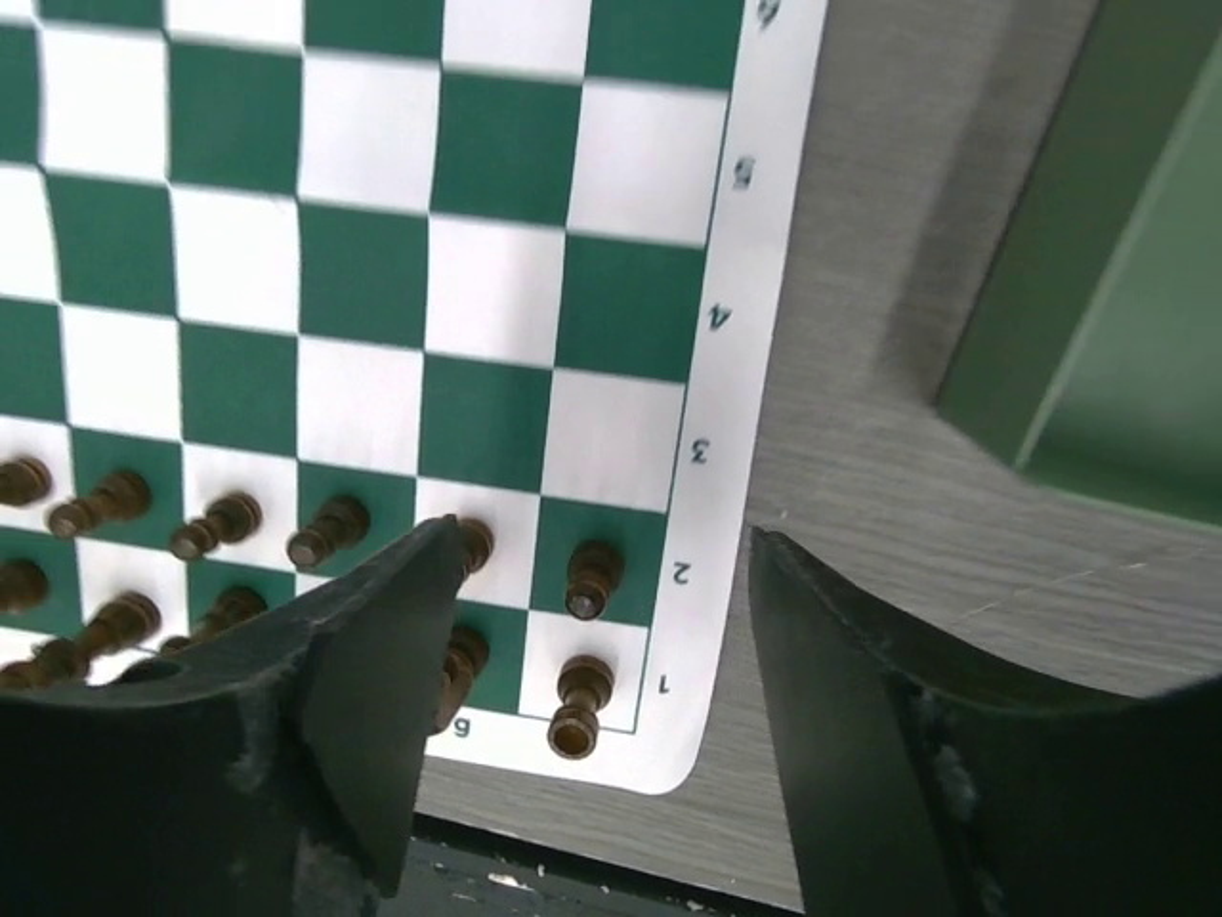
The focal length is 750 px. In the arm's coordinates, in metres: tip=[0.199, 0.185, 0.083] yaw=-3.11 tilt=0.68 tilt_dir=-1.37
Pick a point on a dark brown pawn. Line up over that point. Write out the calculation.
Dark brown pawn: at (121, 497)
Where the gripper would land: (634, 475)
Gap right in the picture: about -0.152 m
Gap up in the picture: about -0.010 m
Picture right, in the arm's axes = (cos(yaw), sin(yaw)) = (cos(-3.11), sin(-3.11)) = (-1.000, -0.032)
Picture up, in the arm's axes = (-sin(yaw), cos(yaw)) = (0.032, -1.000)
Move = gap right * picture right + gap up * picture up = -0.152 * (-1.000, -0.032) + (-0.010) * (0.032, -1.000) = (0.152, 0.015) m
Goal = tip + move = (0.199, 0.185) + (0.152, 0.015) = (0.351, 0.200) m
Length of the move = sqrt(0.152^2 + 0.015^2) = 0.153 m
Already lined up (within 0.02 m)? 0.153 >= 0.02, so no
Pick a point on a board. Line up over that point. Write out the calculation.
Board: at (426, 258)
Where the gripper would land: (634, 475)
Gap right in the picture: about -0.057 m
Gap up in the picture: about 0.059 m
Picture right, in the arm's axes = (cos(yaw), sin(yaw)) = (cos(-3.11), sin(-3.11)) = (-1.000, -0.032)
Picture up, in the arm's axes = (-sin(yaw), cos(yaw)) = (0.032, -1.000)
Move = gap right * picture right + gap up * picture up = -0.057 * (-1.000, -0.032) + 0.059 * (0.032, -1.000) = (0.059, -0.057) m
Goal = tip + move = (0.199, 0.185) + (0.059, -0.057) = (0.258, 0.128) m
Length of the move = sqrt(0.059^2 + (-0.057)^2) = 0.082 m
Already lined up (within 0.02 m)? 0.082 >= 0.02, so no
